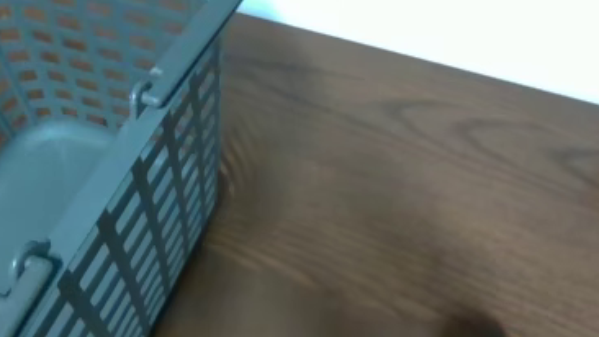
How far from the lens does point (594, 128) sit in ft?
2.07

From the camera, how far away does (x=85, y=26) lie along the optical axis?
0.45m

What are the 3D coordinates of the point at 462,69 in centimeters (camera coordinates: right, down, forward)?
(20.6, -12.5, 68.4)

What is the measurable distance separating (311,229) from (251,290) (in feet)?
0.29

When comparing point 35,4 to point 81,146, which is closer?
point 35,4

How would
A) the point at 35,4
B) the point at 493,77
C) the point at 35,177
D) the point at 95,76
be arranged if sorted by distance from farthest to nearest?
the point at 493,77, the point at 35,177, the point at 95,76, the point at 35,4

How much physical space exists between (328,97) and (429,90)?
0.13 m

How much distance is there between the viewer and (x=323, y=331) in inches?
18.65

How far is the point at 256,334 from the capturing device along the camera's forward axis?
1.543 feet

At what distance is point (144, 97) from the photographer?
0.839ft

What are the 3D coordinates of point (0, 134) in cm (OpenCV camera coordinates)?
(-30.1, -3.4, 53.0)

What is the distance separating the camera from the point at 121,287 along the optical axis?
12.72 inches

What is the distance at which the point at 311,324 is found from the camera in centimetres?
47.8

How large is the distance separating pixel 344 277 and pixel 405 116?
0.22 meters

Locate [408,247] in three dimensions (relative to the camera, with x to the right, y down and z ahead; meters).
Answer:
(0.108, 0.079, 0.528)

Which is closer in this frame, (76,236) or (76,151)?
(76,236)

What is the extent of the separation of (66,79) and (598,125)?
23.30 inches

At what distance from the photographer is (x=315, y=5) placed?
2.276 ft

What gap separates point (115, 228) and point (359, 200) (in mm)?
320

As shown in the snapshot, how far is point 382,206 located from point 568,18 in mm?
294

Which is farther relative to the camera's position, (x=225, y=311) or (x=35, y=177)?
(x=35, y=177)

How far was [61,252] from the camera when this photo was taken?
0.21 meters

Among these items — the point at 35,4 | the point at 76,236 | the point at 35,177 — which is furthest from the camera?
the point at 35,177
